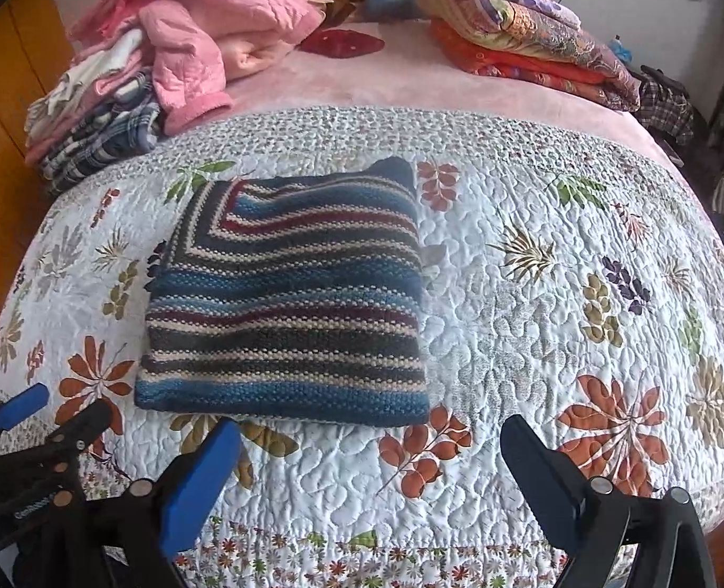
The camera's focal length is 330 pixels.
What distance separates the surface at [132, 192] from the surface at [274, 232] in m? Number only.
0.42

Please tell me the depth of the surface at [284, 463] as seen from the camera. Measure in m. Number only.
0.25

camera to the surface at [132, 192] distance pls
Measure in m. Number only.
0.47

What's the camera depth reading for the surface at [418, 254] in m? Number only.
0.27

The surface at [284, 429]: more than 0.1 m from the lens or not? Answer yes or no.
Yes

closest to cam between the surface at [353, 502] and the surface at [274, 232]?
surface at [353, 502]

